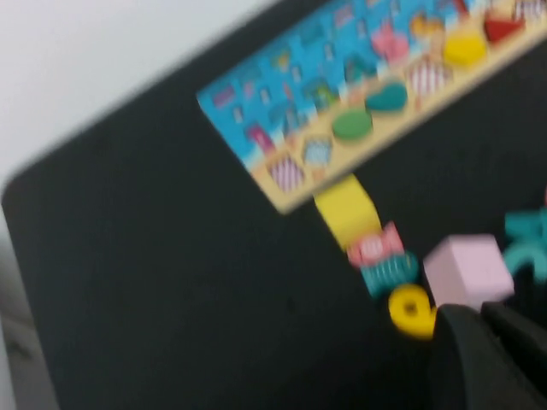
From the camera's viewpoint, the closer of point (64, 331) and point (113, 79) is point (64, 331).
By my estimate, point (514, 185) is 41.0 centimetres from the camera.
Point (70, 73) sits 57.4 centimetres from the camera.
Seen from the camera, point (200, 92) lies at a depth of 59.4 centimetres.
The range from the camera to point (401, 272) is 39.1 centimetres.
